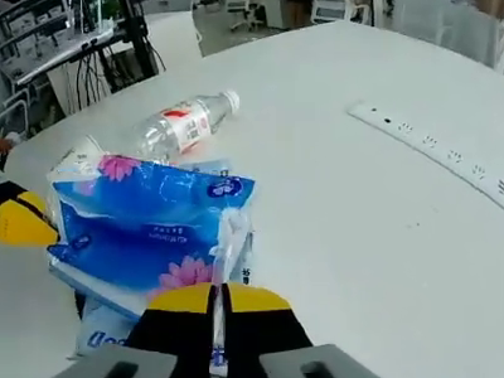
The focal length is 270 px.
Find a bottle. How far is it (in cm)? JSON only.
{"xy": [178, 127], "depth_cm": 32.3}
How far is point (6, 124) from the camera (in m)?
1.574
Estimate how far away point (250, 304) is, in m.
0.086
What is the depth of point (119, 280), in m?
0.145
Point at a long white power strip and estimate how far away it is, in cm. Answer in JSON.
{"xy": [432, 146], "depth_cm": 26.1}
